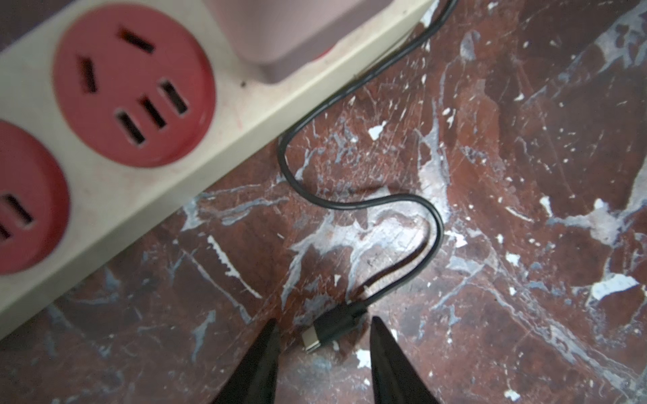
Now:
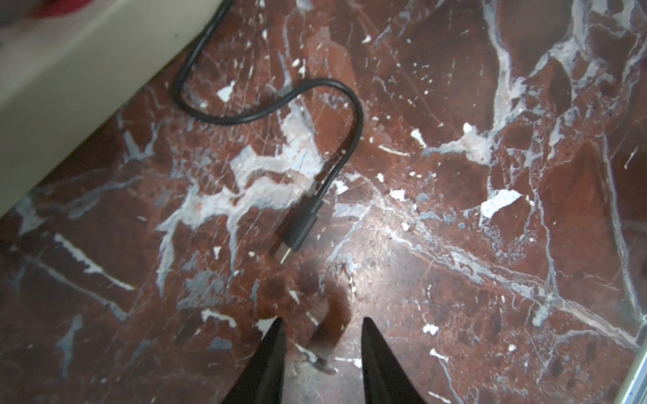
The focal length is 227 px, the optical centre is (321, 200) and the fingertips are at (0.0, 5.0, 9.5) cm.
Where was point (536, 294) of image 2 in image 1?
[626, 387]
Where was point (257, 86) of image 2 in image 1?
[406, 129]
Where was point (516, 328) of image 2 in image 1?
out of view
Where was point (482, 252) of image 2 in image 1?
[582, 333]
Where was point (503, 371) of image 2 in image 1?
out of view
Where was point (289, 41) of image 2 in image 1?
[445, 89]
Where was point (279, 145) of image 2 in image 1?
[413, 190]
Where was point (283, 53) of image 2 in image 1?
[437, 100]
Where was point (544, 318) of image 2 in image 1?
out of view
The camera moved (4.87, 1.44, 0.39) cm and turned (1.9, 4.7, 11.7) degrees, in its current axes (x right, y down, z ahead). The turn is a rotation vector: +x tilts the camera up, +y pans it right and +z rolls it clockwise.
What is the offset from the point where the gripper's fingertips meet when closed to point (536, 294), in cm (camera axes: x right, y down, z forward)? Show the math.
In image 1: (626, 387)
Lens distortion: small
Without the rotation = (626, 387) rotated by (-1.9, -4.7, -11.7) degrees = (613, 320)
Parallax in x = 613 - 536 = 77 px
Pixels from centre = 613 - 321 = 292 px
Depth = (focal length * move right - pixels from centre * move ahead) / parallax = (227 * 4.87 - 292 * 0.39) / 77 = (1105.49 - 113.88) / 77 = 991.61 / 77 = 12.9 cm
Right of the camera ≈ 12.2 cm
Down from the camera ≈ 5.0 cm
Offset = (right, down, depth) - fingertips = (12.2, 5.0, 12.9) - (0.0, 5.0, 9.5) = (12.2, 0.0, 3.4) cm
Between the fingers? no
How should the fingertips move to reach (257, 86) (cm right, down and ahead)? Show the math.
In image 1: (406, 129)
Lens distortion: small
Without the rotation = (406, 129) rotated by (-1.9, -4.7, -11.7) degrees = (370, 125)
Parallax in x = 370 - 257 = 113 px
Pixels from centre = 370 - 321 = 49 px
Depth = (focal length * move right - pixels from centre * move ahead) / parallax = (227 * 4.87 - 49 * 0.39) / 113 = (1105.49 - 19.11) / 113 = 1086.38 / 113 = 9.6 cm
Right of the camera ≈ -2.7 cm
Down from the camera ≈ -4.6 cm
Offset = (right, down, depth) - fingertips = (-2.7, -4.6, 9.6) - (0.0, 5.0, 9.5) = (-2.7, -9.6, 0.1) cm
Between the fingers? no
